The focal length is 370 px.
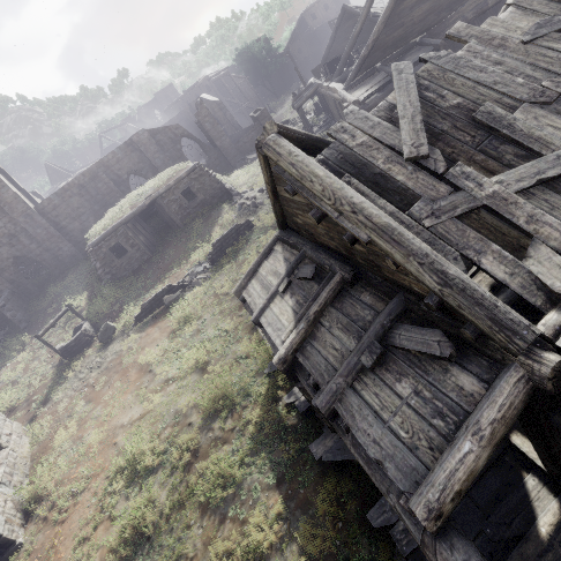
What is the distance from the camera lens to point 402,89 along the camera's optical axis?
6.39 m

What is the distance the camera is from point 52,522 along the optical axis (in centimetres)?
1219

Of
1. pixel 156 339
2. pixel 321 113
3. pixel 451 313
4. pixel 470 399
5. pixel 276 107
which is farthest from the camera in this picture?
pixel 276 107

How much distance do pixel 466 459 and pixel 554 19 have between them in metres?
7.41

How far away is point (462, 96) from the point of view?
603cm

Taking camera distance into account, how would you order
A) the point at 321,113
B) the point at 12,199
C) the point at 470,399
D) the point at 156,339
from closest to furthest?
the point at 470,399, the point at 156,339, the point at 12,199, the point at 321,113

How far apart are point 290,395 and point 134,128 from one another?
61.5 metres

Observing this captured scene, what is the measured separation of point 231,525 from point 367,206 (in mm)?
8131

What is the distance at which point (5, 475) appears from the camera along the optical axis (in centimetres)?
1382

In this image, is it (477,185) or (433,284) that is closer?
(433,284)

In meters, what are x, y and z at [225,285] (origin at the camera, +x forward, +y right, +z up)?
(17.77, -2.54, -0.20)

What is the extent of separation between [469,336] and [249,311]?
7.57 metres

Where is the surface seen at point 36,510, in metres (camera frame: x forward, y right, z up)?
(12.99, -7.87, -7.44)

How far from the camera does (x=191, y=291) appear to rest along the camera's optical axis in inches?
752

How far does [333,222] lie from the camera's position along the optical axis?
658 cm

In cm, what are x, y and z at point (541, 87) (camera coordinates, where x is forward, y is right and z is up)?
(556, 424, 314)

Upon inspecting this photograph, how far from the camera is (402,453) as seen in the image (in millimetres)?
4791

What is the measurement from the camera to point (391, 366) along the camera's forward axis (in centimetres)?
571

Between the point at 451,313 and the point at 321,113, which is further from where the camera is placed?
the point at 321,113

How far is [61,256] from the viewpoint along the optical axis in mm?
28909

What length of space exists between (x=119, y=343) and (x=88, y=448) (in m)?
5.64

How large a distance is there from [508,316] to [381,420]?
2.30 meters

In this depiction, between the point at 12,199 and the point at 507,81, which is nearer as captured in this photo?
the point at 507,81
